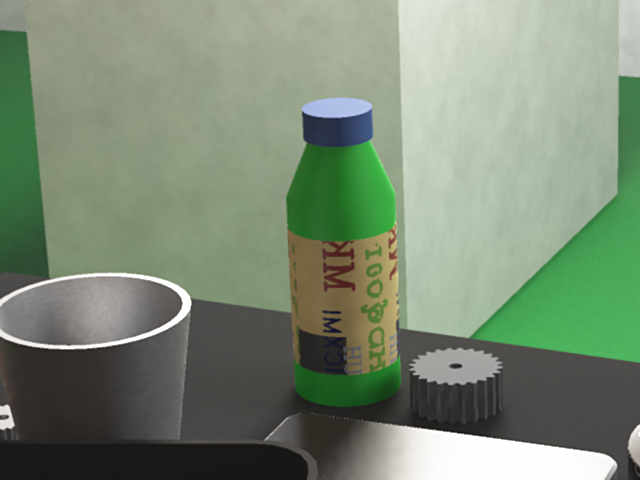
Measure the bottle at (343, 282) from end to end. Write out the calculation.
Actual size ≈ 13.4 cm
Endpoints: (336, 98), (348, 405)
Size in pixels = sqrt((348 - 336)^2 + (405 - 98)^2) = 307 px
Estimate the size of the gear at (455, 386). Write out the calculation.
Actual size ≈ 3.9 cm
Endpoints: (410, 386), (502, 386)
Size in pixels = 502 - 410 = 92 px
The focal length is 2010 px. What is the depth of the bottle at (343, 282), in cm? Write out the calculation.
Depth = focal length * actual size / size in pixels = 2010 * 13.4 / 307 = 87.7 cm
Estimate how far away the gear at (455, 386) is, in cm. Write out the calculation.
Depth = focal length * actual size / size in pixels = 2010 * 3.9 / 92 = 85.2 cm
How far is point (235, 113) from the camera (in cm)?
236.5
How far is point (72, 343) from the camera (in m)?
0.81
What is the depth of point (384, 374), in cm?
87.9
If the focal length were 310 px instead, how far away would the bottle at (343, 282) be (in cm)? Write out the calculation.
Depth = focal length * actual size / size in pixels = 310 * 13.4 / 307 = 13.5 cm
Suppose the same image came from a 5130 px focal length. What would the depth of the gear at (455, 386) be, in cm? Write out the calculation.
Depth = focal length * actual size / size in pixels = 5130 * 3.9 / 92 = 217.5 cm
